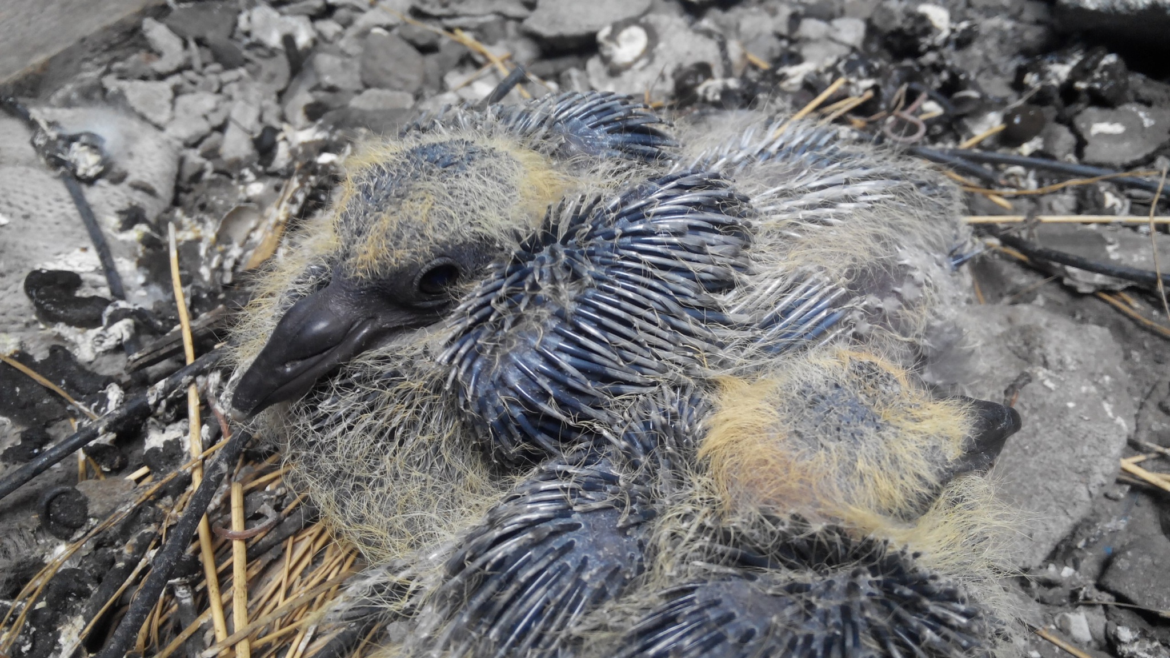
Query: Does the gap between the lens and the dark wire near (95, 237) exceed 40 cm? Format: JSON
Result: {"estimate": false}
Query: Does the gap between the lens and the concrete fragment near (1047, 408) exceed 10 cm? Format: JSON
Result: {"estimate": true}
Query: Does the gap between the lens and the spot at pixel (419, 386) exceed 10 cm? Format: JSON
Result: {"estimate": true}
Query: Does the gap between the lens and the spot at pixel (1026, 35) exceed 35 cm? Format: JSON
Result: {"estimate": false}
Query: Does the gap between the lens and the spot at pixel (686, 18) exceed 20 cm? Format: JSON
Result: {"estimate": true}
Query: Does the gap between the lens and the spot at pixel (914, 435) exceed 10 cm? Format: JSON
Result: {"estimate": true}
